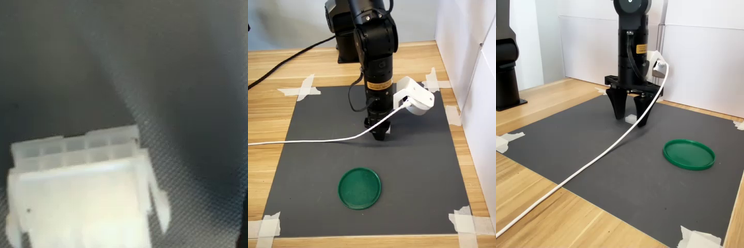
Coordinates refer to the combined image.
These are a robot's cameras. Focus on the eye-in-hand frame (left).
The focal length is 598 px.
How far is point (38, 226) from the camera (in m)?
0.114
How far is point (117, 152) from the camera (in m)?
0.110
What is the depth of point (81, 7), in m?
0.105
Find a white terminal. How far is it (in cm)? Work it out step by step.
Position in the image: (81, 200)
Edge pixels: (9, 211), (161, 189)
Apparent size = sqrt((161 - 9)^2 + (211 - 189)^2) = 154 px
Physical size ≈ 3.0 cm
Distance = focal length * physical size / apparent size = 598 * 3.0 / 154 = 11.6 cm
